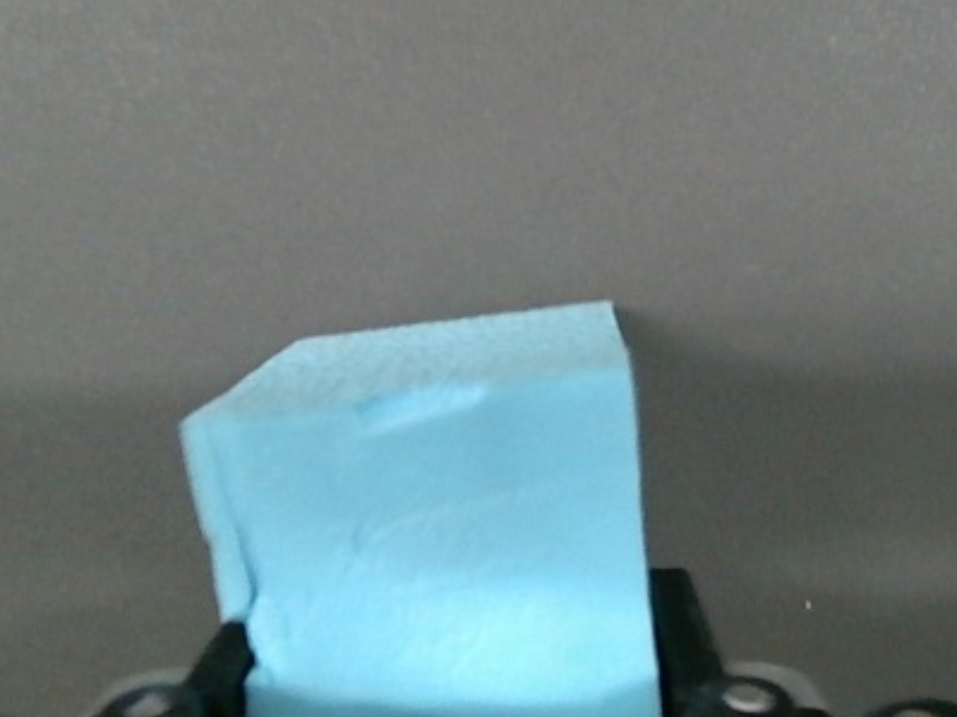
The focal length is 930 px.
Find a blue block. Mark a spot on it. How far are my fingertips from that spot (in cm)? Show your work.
Where the fingertips would meet: at (476, 654), depth: about 16.4 cm
Blue block: at (418, 495), depth: about 11.3 cm
Forward = object depth - fingertip depth = 11.3 - 16.4 = -5.1 cm
Right of the fingertips: about -0.4 cm
Down from the fingertips: about -3.9 cm
Distance = sqrt(forward^2 + right^2 + down^2) = sqrt((-5.1)^2 + (-0.4)^2 + (-3.9)^2) = 6.4 cm
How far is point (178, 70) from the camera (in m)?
0.171
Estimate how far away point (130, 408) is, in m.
0.179
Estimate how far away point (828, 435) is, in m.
0.180
